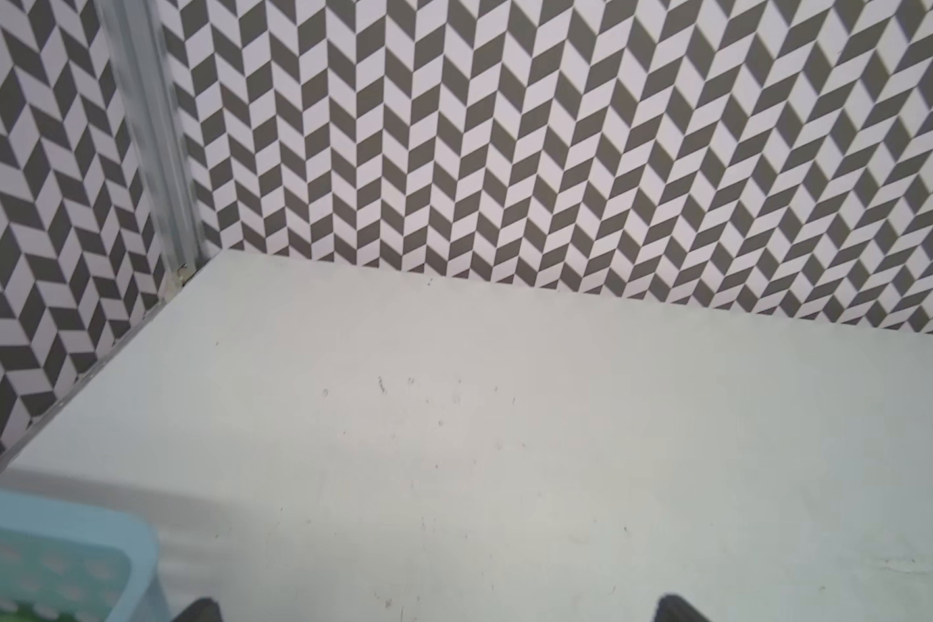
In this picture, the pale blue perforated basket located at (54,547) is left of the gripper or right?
left
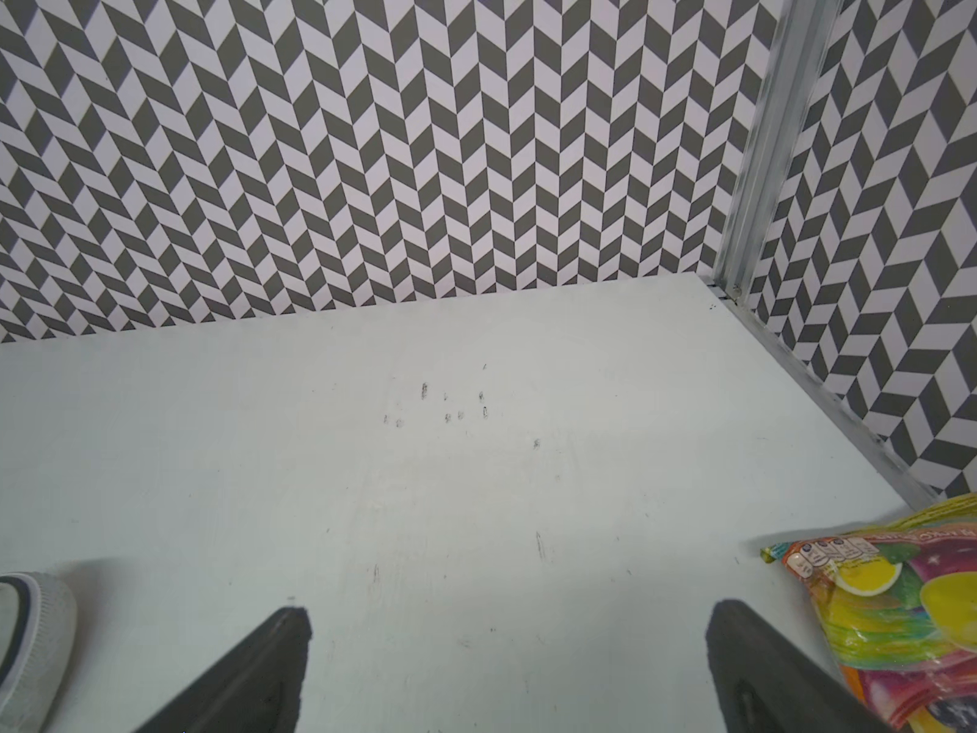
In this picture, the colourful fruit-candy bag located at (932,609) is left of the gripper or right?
right
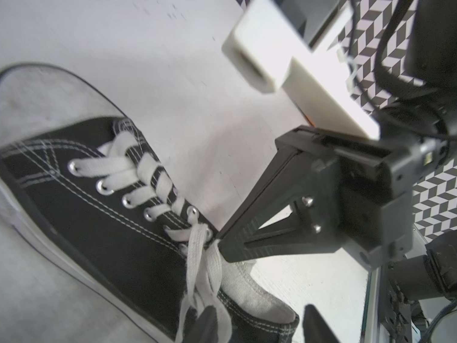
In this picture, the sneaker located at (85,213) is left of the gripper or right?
left
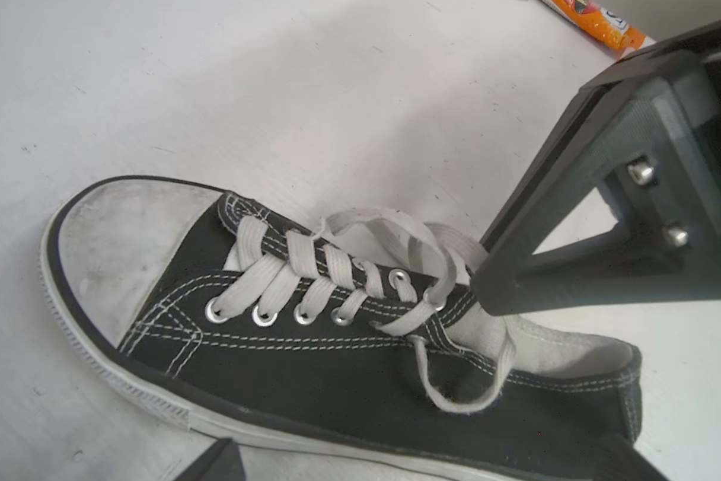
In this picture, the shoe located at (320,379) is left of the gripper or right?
left
